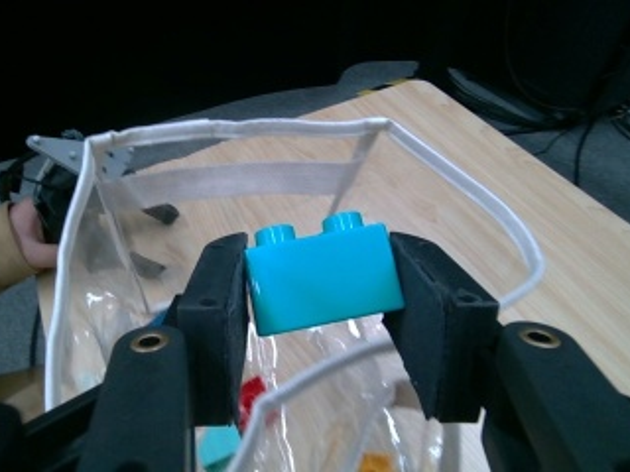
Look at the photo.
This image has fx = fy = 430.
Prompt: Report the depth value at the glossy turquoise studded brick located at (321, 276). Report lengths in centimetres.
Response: ~9.2 centimetres

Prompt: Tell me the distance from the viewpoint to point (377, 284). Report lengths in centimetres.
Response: ~9.2 centimetres

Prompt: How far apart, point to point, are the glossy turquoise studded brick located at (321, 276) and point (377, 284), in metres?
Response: ~0.012 metres

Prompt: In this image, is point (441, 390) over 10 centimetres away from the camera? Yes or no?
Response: No

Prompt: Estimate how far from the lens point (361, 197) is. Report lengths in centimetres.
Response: ~51.2 centimetres

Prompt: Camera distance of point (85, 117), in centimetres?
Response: ~130.9 centimetres

